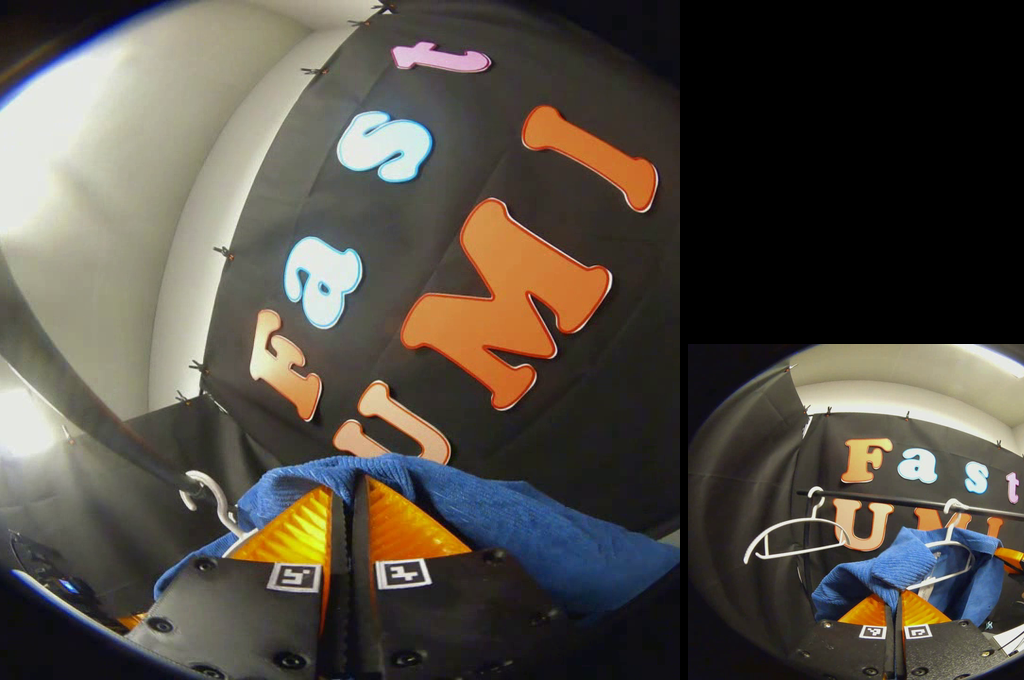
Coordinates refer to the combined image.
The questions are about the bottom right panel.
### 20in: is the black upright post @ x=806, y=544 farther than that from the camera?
No.

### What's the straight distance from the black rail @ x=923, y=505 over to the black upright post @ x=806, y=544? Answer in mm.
That's roughly 323mm.

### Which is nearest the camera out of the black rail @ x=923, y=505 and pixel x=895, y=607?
Pixel x=895, y=607 is closer.

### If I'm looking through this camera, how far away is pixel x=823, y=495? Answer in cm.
It's about 38.2cm away.

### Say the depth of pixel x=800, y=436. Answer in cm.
Maybe 83.1cm.

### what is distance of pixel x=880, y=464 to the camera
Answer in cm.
Roughly 77.9cm from the viewpoint.

